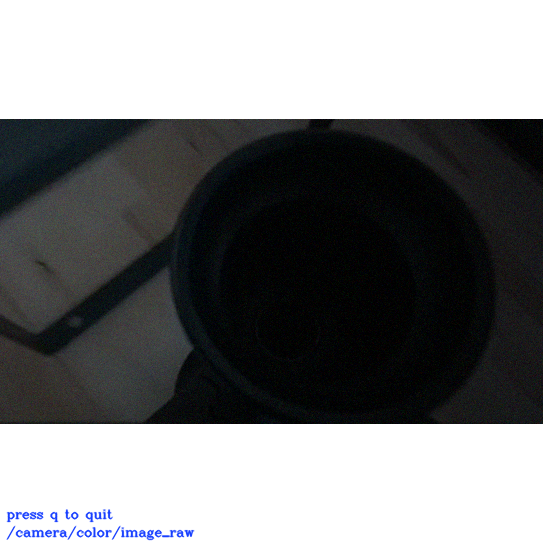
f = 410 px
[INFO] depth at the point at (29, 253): 22.0 centimeters
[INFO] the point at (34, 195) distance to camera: 10.2 centimeters
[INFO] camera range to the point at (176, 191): 25.2 centimeters
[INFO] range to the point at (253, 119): 28.1 centimeters
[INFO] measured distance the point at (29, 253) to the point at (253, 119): 16.7 centimeters
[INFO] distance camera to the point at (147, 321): 22.2 centimeters
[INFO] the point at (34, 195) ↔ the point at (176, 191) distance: 15.3 centimeters
